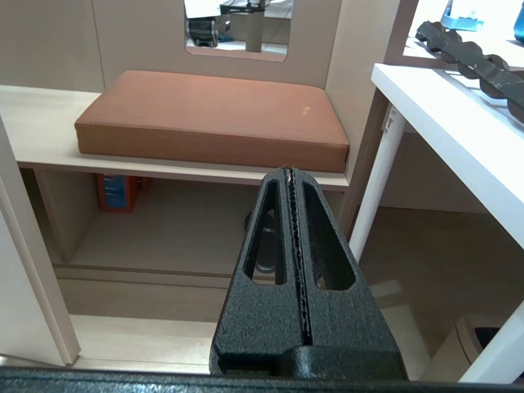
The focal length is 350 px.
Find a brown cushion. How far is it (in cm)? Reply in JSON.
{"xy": [210, 117], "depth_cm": 94.2}
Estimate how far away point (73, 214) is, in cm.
108.7
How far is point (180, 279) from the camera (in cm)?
112.1
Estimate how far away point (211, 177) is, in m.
0.886
